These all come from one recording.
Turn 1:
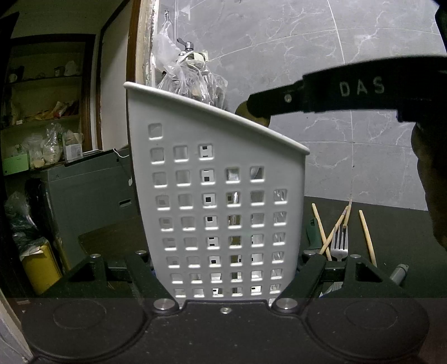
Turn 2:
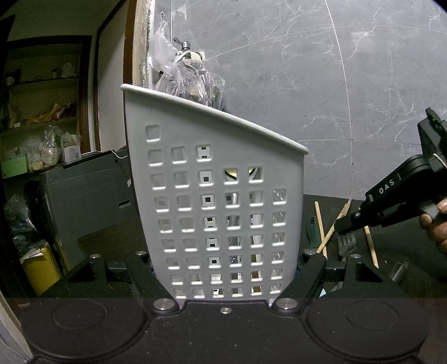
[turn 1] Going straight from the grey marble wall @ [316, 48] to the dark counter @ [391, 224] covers 0.442 m.
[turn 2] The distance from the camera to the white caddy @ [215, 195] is 0.088 m.
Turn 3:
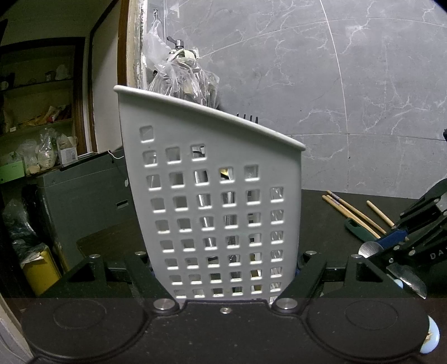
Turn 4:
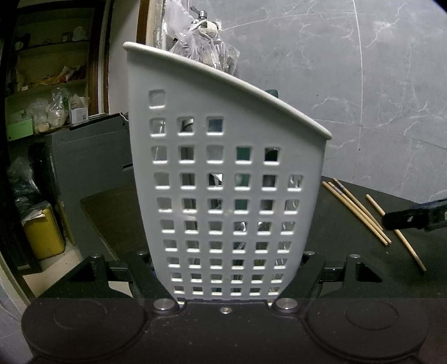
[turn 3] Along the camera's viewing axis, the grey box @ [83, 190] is 0.836 m out.
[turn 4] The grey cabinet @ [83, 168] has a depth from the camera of 0.835 m.
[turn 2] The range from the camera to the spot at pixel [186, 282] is 0.100 m.
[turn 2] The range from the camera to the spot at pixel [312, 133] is 0.477 m.
